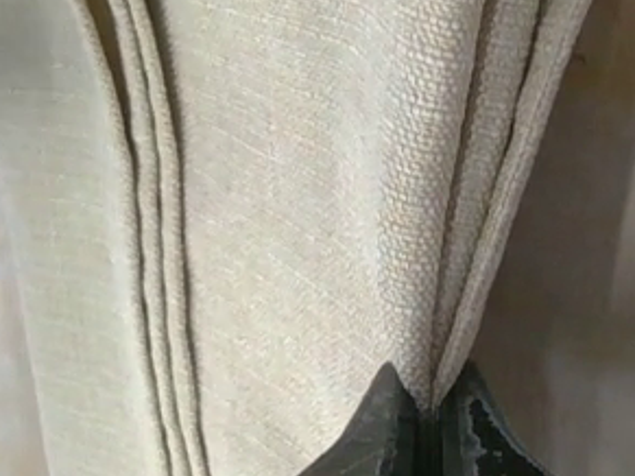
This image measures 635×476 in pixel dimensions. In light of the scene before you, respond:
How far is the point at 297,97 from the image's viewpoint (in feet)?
0.531

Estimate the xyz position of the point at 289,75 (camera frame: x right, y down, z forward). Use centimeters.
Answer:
(-0.4, -2.7, 16.2)

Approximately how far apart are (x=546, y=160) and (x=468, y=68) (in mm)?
24

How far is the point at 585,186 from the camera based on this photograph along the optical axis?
0.133 metres

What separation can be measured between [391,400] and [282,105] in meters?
0.065

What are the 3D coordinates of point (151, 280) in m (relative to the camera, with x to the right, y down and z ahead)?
(-0.035, 0.009, 0.213)

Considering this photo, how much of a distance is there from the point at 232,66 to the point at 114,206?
5.3cm

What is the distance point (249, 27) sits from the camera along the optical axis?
16.8 cm

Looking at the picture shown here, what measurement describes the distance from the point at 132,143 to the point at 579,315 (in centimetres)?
10.8

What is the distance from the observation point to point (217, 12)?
0.574ft

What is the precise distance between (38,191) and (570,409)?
5.77 inches

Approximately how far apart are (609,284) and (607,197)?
13mm

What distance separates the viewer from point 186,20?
0.604 feet

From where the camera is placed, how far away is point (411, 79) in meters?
0.125

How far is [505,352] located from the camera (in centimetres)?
15.4

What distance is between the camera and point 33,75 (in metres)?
0.228

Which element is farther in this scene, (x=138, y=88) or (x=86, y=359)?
(x=86, y=359)

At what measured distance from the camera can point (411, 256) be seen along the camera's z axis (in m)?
0.130

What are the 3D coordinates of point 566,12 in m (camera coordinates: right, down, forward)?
(0.033, -0.030, 0.120)
